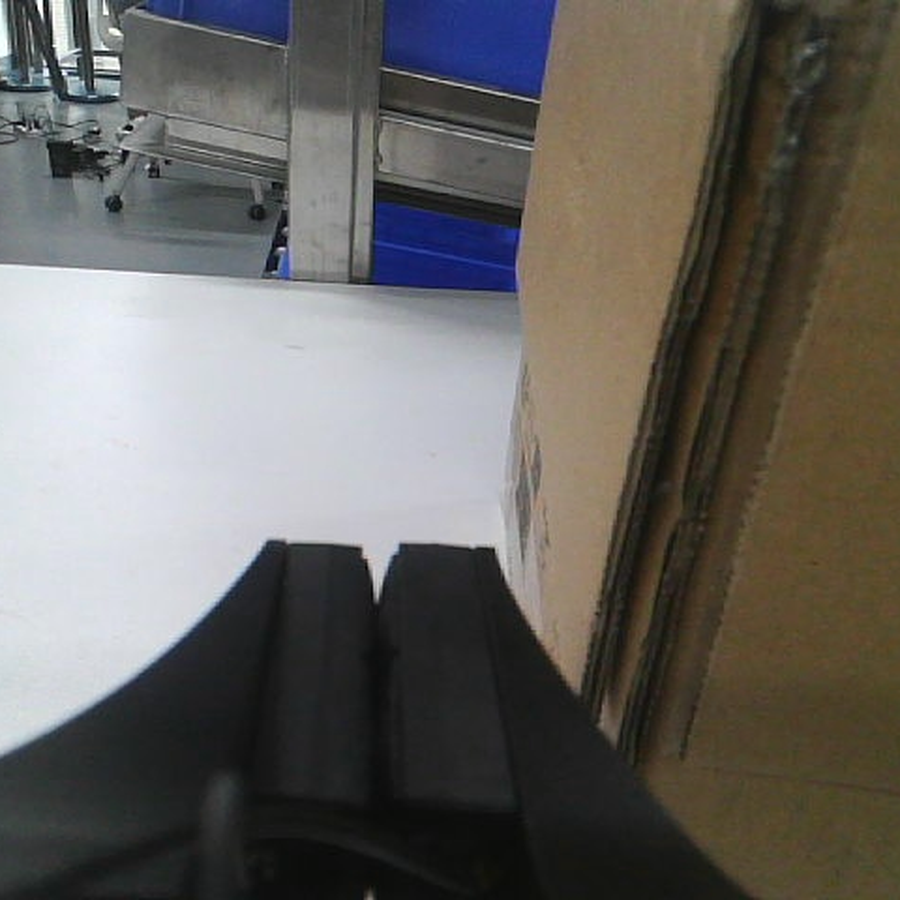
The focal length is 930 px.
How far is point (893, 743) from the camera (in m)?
0.153
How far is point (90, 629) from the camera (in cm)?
34.7
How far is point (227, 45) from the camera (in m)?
0.635
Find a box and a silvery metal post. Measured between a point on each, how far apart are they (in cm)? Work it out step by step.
Box: at (743, 467), depth: about 13.3 cm
Silvery metal post: at (334, 51), depth: about 62.0 cm
Offset in the image plane: about 25.7 cm
Depth offset = 62.0 - 13.3 = 48.7 cm
Total distance = sqrt(offset in the image plane^2 + depth offset^2) = sqrt(25.7^2 + 48.7^2) = 55.1 cm
